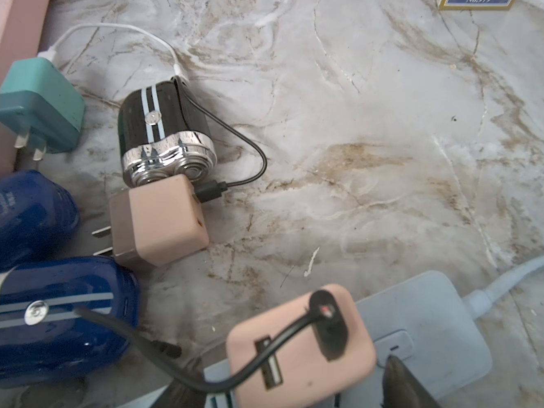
Operator question: how far should I jog the arm left/right and up/down to center on the teal adapter? Use cm.
Answer:
left 16.5 centimeters, up 6.8 centimeters
Robot, how far are your fingertips from the pale blue power strip? Use cm.
Answer:
around 6.4 centimeters
How deep is the teal adapter relative to the fingertips, in the gripper's pointing direction? Use cm.
Answer:
around 12.3 centimeters
